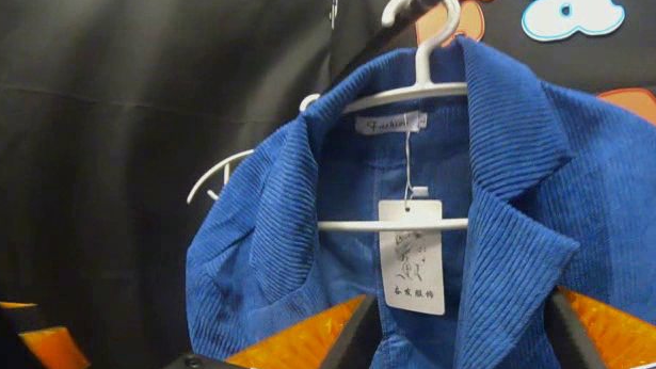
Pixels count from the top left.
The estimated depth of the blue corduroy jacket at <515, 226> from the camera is 14.0 cm.
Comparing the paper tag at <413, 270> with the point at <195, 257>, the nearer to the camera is the paper tag at <413, 270>.
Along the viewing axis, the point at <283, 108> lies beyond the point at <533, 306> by 86.7 cm.
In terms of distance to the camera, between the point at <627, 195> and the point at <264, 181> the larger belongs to the point at <264, 181>.
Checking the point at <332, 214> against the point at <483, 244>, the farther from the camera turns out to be the point at <332, 214>.
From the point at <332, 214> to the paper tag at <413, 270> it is 7.6 cm.
